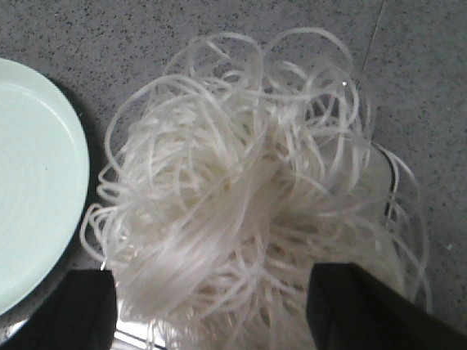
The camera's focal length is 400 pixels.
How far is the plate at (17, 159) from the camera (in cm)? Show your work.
Physical size ≈ 15.9 cm
Edge pixels: (15, 63), (15, 303)
Apparent size = 303 - 63 = 240 px
Distance = focal length × physical size / apparent size = 400 × 15.9 / 240 = 26.5 cm
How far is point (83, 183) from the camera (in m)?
0.248
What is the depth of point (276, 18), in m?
0.298
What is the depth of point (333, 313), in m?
0.089
